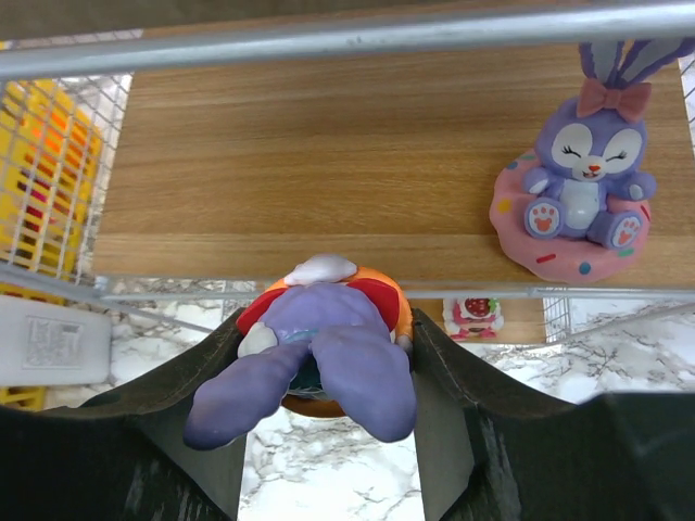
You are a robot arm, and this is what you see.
the point at (109, 164) distance from lens: 0.535m.
the point at (396, 445) observed depth: 0.410m.
the point at (531, 213) depth (from camera): 0.163m.
measured depth of the point at (301, 461): 0.417m.
the point at (109, 164) ↔ the point at (531, 213) distance: 0.539m.
the point at (205, 99) z-depth: 0.235m.
relative depth the point at (633, 327) wrt the point at (209, 367): 0.313m.
d(the point at (396, 445), the point at (301, 461)): 0.095m.
